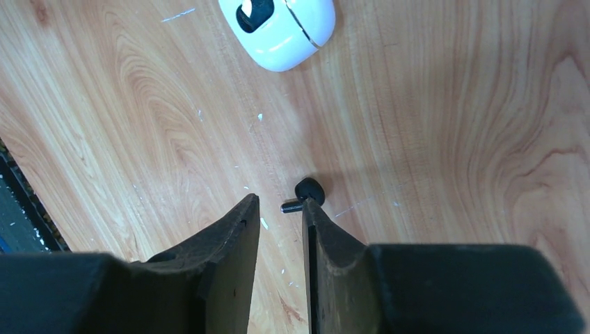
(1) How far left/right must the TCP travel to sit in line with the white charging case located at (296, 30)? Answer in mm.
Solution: right by 7
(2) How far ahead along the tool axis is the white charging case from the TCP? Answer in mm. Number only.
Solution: 42
